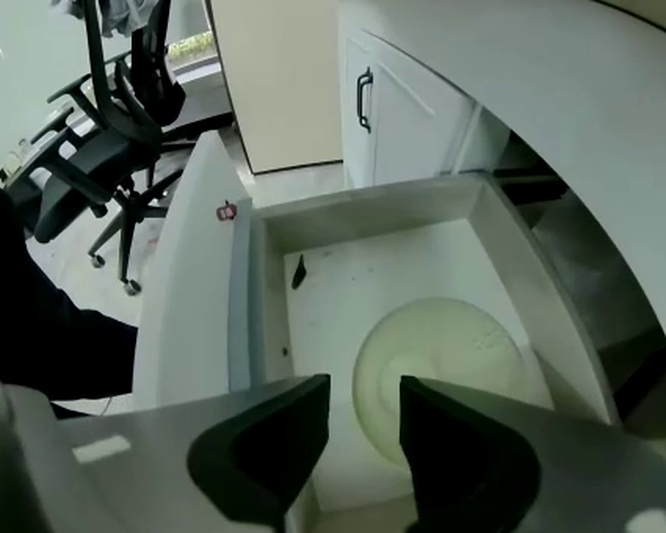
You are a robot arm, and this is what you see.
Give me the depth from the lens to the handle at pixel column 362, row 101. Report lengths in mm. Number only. 449
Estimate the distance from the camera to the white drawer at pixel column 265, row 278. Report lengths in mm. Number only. 171
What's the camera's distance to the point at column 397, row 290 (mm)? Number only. 213
